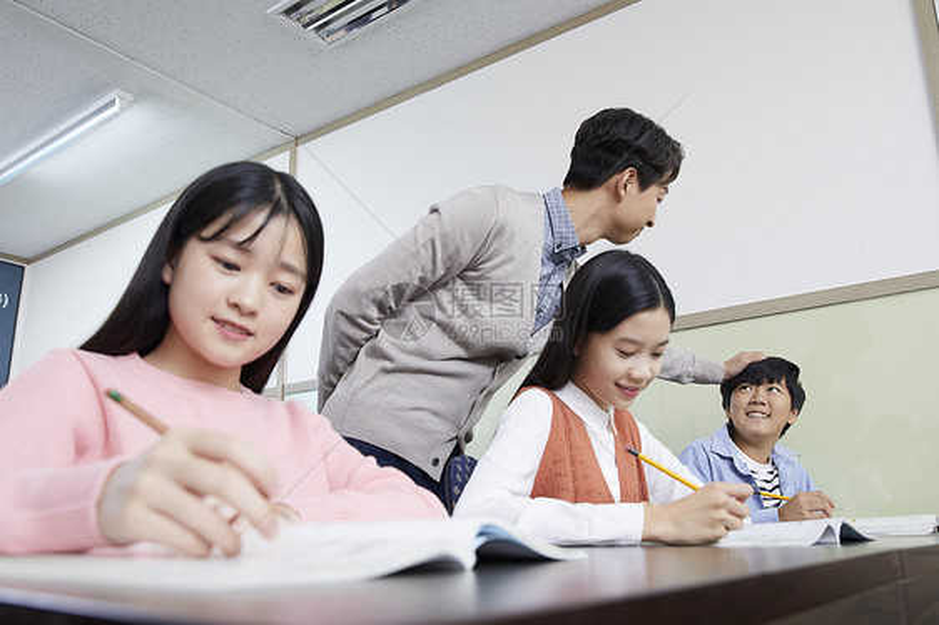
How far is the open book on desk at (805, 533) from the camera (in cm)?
62.7
